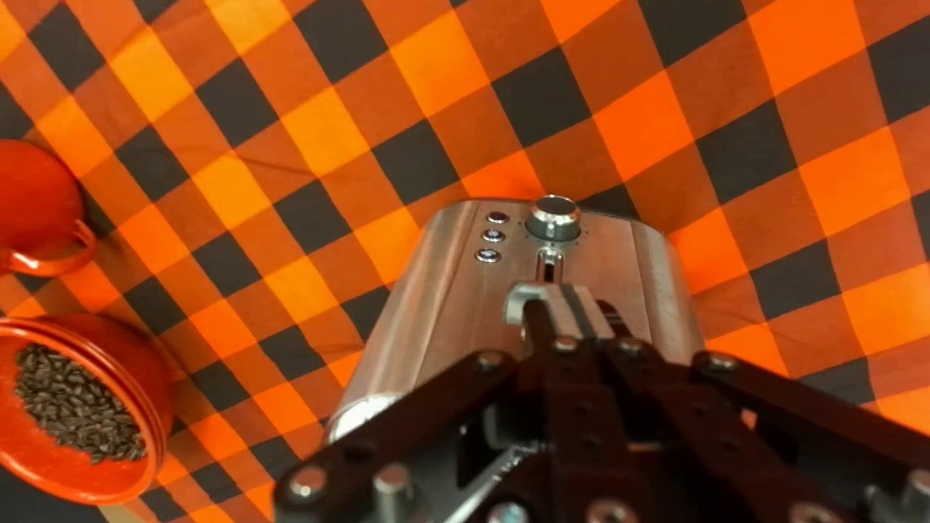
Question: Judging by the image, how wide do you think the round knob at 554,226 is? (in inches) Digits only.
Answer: 1.0

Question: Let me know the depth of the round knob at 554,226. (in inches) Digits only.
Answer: 9.9

